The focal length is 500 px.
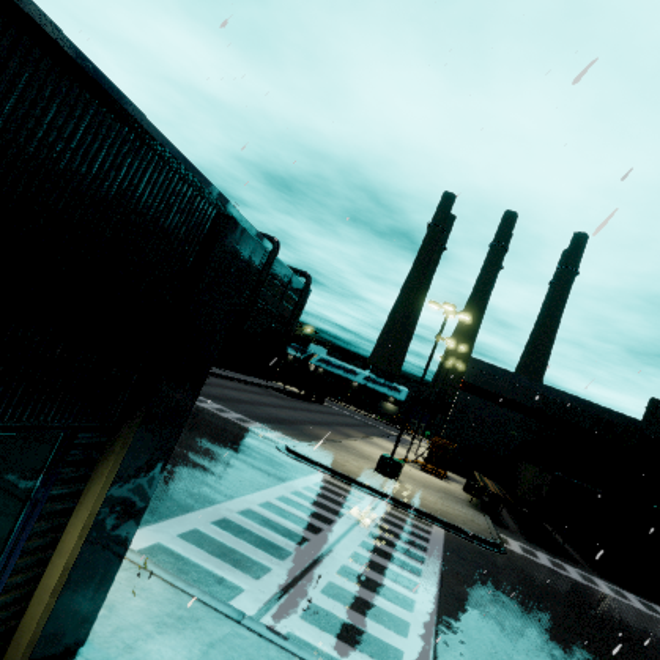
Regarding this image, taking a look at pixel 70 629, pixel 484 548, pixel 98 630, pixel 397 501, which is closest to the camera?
pixel 70 629

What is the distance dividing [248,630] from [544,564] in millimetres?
19497

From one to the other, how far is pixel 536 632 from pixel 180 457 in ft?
36.5

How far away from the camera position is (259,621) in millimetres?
7679

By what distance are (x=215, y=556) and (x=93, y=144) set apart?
27.8 feet

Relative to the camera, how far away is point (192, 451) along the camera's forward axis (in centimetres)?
1741

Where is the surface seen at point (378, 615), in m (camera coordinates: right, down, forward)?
(1.03, 5.79, 10.25)

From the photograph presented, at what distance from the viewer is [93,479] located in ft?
17.0

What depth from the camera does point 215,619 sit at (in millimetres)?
7329

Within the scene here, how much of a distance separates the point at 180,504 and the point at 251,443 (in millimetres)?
10940

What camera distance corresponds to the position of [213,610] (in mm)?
7558

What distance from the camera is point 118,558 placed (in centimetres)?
583

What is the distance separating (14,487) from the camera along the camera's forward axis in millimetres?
4536

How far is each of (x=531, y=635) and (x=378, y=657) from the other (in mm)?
6221

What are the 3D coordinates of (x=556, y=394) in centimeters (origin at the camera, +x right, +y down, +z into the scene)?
(2121, 619, 4546)

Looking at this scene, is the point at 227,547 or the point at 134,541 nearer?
the point at 134,541

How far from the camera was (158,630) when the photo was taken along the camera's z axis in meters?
6.60

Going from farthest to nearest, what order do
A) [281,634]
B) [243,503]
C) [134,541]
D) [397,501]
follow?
1. [397,501]
2. [243,503]
3. [134,541]
4. [281,634]

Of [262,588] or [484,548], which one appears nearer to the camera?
[262,588]

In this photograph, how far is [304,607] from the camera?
369 inches

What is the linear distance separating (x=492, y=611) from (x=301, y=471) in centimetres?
982

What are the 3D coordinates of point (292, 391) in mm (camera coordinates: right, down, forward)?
(-4982, 8897, 71698)

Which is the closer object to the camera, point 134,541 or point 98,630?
point 98,630
